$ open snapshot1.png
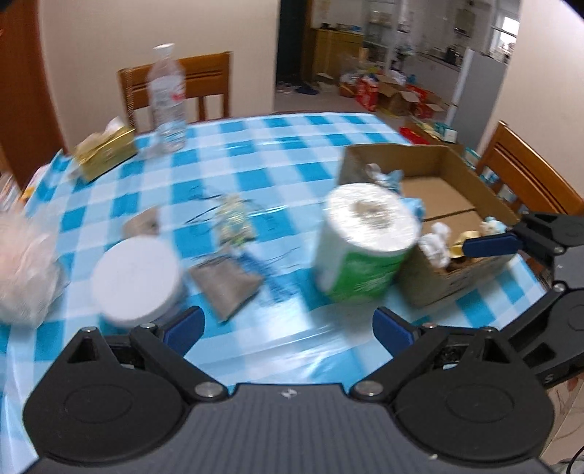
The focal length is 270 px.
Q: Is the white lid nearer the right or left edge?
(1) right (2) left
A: (2) left
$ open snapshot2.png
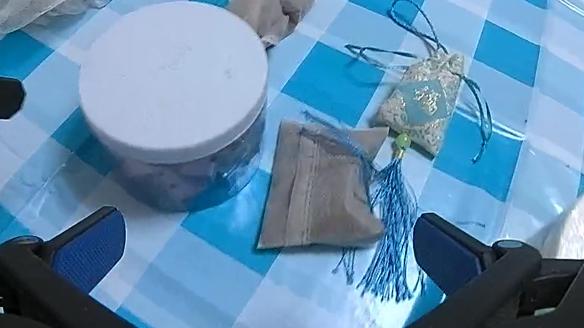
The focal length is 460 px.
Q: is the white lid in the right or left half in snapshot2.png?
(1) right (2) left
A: (2) left
